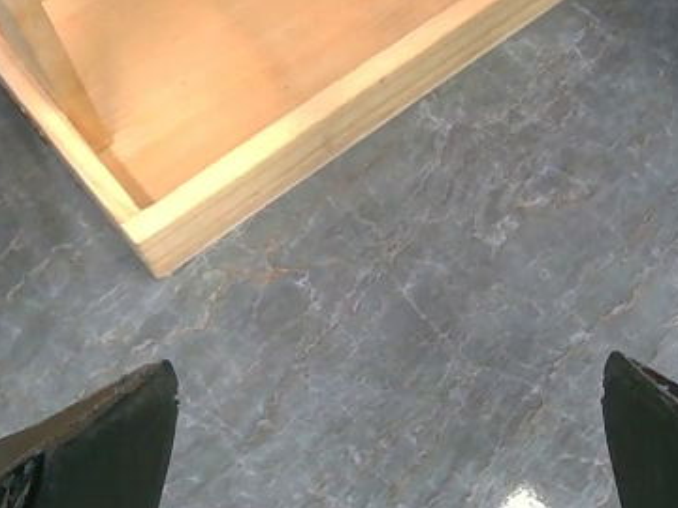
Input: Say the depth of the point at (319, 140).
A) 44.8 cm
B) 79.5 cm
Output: A) 44.8 cm
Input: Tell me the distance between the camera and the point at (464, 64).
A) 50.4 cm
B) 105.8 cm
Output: A) 50.4 cm
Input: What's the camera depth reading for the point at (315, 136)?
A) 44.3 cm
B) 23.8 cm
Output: A) 44.3 cm
